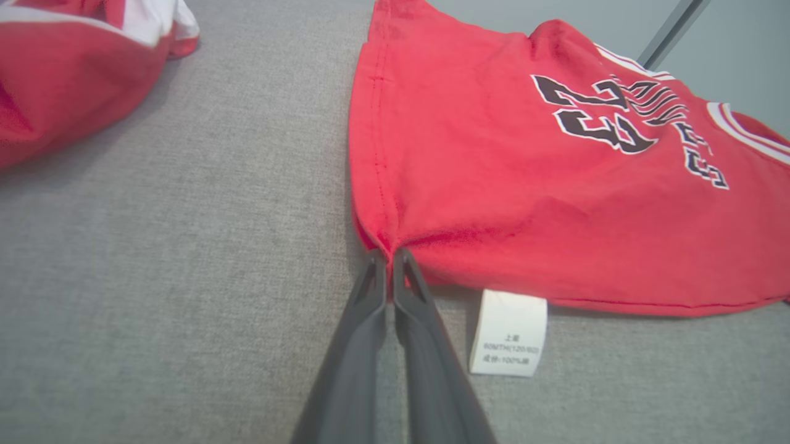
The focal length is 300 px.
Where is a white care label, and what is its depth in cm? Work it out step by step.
Position in the image: (509, 333)
Endpoints: (501, 375), (517, 294)
Size in the image = sqrt((517 - 501)**2 + (375 - 294)**2) = 83 px
Physical size ~ 3.1 cm
Depth = focal length * physical size / size in the image = 300 * 3.1 / 83 = 11.2 cm
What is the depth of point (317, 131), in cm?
16.0
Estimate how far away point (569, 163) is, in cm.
18.2
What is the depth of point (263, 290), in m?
0.112
